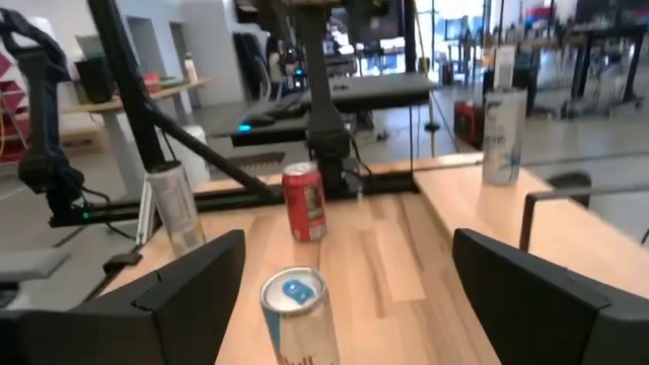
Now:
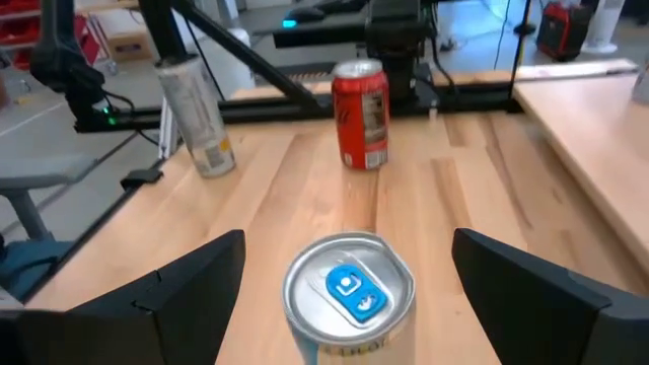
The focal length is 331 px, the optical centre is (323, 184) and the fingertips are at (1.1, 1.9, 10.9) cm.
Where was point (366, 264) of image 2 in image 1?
[302, 280]
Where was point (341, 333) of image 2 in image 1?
[290, 308]
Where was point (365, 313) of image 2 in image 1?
[302, 299]
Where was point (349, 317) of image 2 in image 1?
[294, 301]
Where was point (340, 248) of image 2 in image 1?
[290, 274]
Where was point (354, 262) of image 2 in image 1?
[296, 279]
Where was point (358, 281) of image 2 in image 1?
[298, 286]
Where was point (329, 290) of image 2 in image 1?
[283, 291]
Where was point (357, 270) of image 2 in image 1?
[298, 282]
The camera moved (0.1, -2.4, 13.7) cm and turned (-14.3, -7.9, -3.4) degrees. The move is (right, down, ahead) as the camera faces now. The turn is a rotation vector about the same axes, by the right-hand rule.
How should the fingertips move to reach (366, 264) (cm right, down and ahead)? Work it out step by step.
Same point in image 1: (302, 280)
Lens distortion: small
Corrected for the turn = (302, 280) rotated by (14.3, 7.9, 3.4) degrees = (345, 195)
Parallax in y = 195 − 264 = -69 px
Pixels from centre = 195 − 184 = 11 px
Depth = (focal length × move down − pixels from centre × move ahead) ÷ parallax = (331 × (-2.4) − 11 × 13.7) ÷ (-69) = (-794.4 − 150.7) ÷ (-69) = -945.1 ÷ (-69) = 13.7 cm
Right of the camera = (x − centre x) × depth ÷ focal length = (366 − 323) × 13.7 ÷ 331 = 1.8 cm
Down from the camera = (y − centre y) × depth ÷ focal length = (264 − 184) × 13.7 ÷ 331 = 3.3 cm
Offset = (right, down, depth) − fingertips = (1.8, 3.3, 13.7) − (1.1, 1.9, 10.9) = (0.7, 1.4, 2.8) cm
If I closed now, would that point be between the fingertips? no
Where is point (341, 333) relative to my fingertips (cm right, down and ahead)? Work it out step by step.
Same point in image 1: (290, 308)
Lens distortion: small
Corrected for the turn = (290, 308) rotated by (14.3, 7.9, 3.4) degrees = (332, 219)
Parallax in y = 219 − 333 = -114 px
Pixels from centre = 219 − 184 = 35 px
Depth = (focal length × move down − pixels from centre × move ahead) ÷ parallax = (331 × (-2.4) − 35 × 13.7) ÷ (-114) = (-794.4 − 479.5) ÷ (-114) = -1273.9 ÷ (-114) = 11.2 cm
Right of the camera = (x − centre x) × depth ÷ focal length = (341 − 323) × 11.2 ÷ 331 = 0.6 cm
Down from the camera = (y − centre y) × depth ÷ focal length = (333 − 184) × 11.2 ÷ 331 = 5.0 cm
Offset = (right, down, depth) − fingertips = (0.6, 5.0, 11.2) − (1.1, 1.9, 10.9) = (-0.5, 3.1, 0.3) cm
If I closed now, would that point be between the fingertips? no
